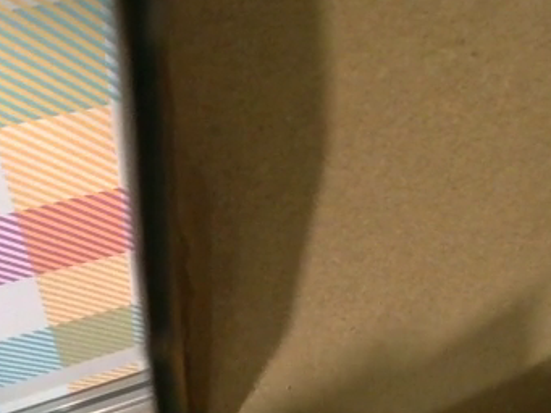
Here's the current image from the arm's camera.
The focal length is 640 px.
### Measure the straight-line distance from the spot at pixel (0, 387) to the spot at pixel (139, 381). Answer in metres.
0.166

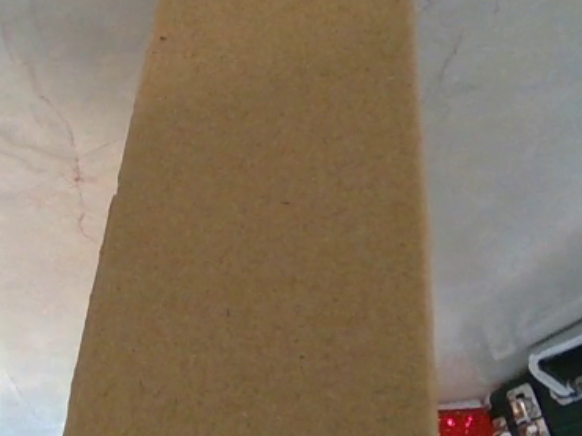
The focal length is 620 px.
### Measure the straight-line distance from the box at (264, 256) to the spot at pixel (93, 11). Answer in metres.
0.076

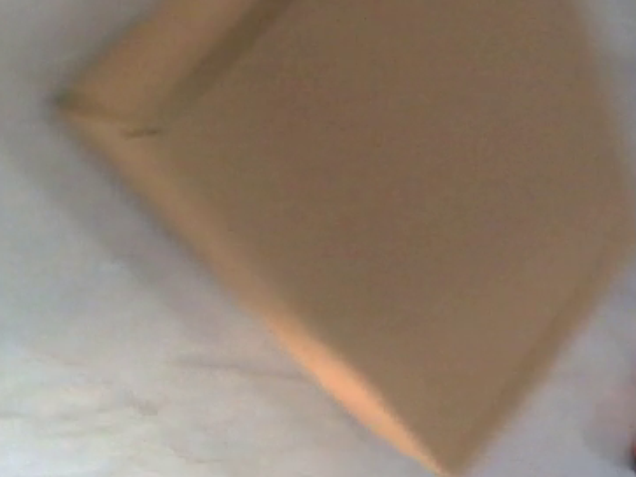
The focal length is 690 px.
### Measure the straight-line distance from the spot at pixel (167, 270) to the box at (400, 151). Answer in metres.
0.078

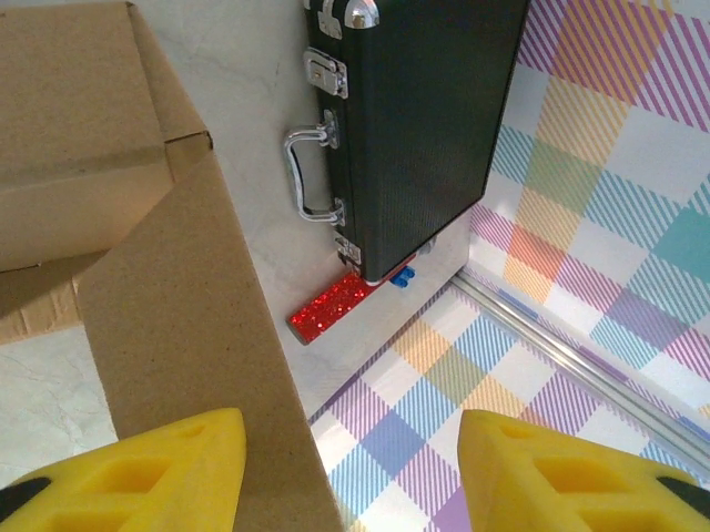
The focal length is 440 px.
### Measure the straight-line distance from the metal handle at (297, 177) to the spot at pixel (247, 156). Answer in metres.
0.052

